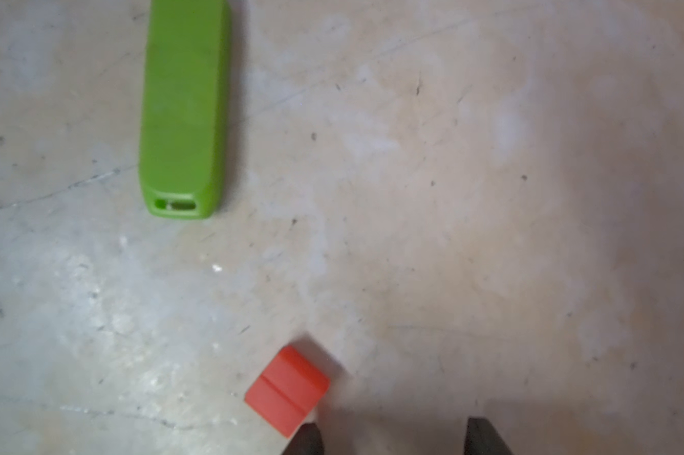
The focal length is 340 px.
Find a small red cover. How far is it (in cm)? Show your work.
Location: (287, 388)
Opposite edges: (264, 370), (312, 411)
Size in the image = √((312 - 264)² + (411 - 370)²) = 63 px
Physical size ≈ 1.7 cm
Depth = focal length × physical size / size in the image = 340 × 1.7 / 63 = 9.2 cm
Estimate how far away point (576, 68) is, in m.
0.106
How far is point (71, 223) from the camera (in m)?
0.095
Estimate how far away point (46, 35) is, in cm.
9.6
